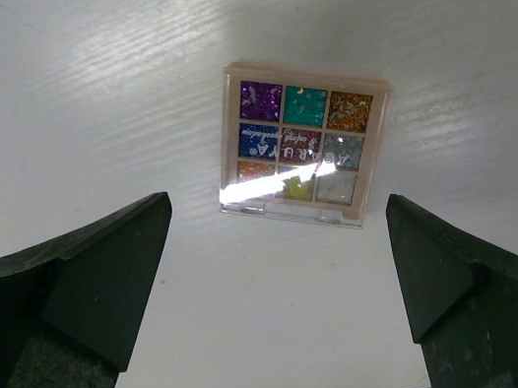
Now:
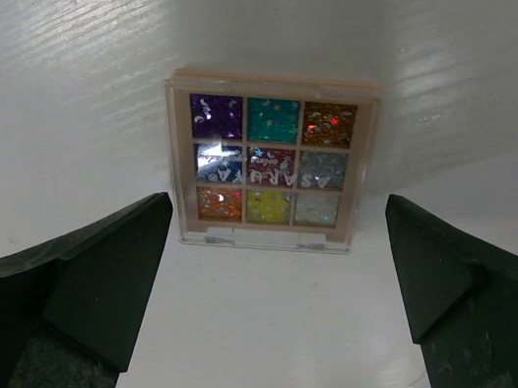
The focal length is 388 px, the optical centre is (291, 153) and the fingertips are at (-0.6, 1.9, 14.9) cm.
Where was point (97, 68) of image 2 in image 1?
[169, 61]
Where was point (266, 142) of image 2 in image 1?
[298, 124]
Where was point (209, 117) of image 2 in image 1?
[254, 101]
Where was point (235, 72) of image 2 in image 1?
[278, 66]
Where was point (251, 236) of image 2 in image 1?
[279, 210]
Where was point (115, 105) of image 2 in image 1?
[180, 92]
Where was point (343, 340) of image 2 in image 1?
[356, 324]
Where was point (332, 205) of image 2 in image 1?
[349, 184]
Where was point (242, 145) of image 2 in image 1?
[279, 126]
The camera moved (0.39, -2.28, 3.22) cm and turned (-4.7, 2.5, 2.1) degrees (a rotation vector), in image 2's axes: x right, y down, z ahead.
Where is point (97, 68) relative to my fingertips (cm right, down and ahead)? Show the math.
Match in image 1: (169, 61)
Lens distortion: small
With the camera's turn undone = (169, 61) rotated by (4.7, -2.5, -2.1) degrees = (143, 30)
Shift in x = 143 - 97 = 46 px
Pixels from centre = 143 - 291 = -148 px
Depth = (focal length * move right - pixels from centre * move ahead) / shift = (388 * 0.39 - (-148) * 3.22) / 46 = (151.32 - (-476.56)) / 46 = 627.88 / 46 = 13.6 cm
Right of the camera = (x - centre x) * depth / focal length = (97 - 291) * 13.6 / 388 = -6.8 cm
Down from the camera = (y - centre y) * depth / focal length = (68 - 153) * 13.6 / 388 = -3.0 cm
Offset = (right, down, depth) - fingertips = (-6.8, -3.0, 13.6) - (-0.6, 1.9, 14.9) = (-6.2, -4.9, -1.3) cm
Between the fingers? no
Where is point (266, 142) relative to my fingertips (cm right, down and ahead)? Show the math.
Match in image 1: (298, 124)
Lens distortion: small
With the camera's turn undone = (298, 124) rotated by (4.7, -2.5, -2.1) degrees = (279, 92)
Shift in y = 92 - 142 = -50 px
Pixels from centre = 92 - 153 = -61 px
Depth = (focal length * move down - pixels from centre * move ahead) / shift = (388 * (-2.28) - (-61) * 3.22) / (-50) = (-884.64 - (-196.42)) / (-50) = -688.22 / (-50) = 13.8 cm
Right of the camera = (x - centre x) * depth / focal length = (266 - 291) * 13.8 / 388 = -0.9 cm
Down from the camera = (y - centre y) * depth / focal length = (142 - 153) * 13.8 / 388 = -0.4 cm
Offset = (right, down, depth) - fingertips = (-0.9, -0.4, 13.8) - (-0.6, 1.9, 14.9) = (-0.3, -2.3, -1.1) cm
Between the fingers? no
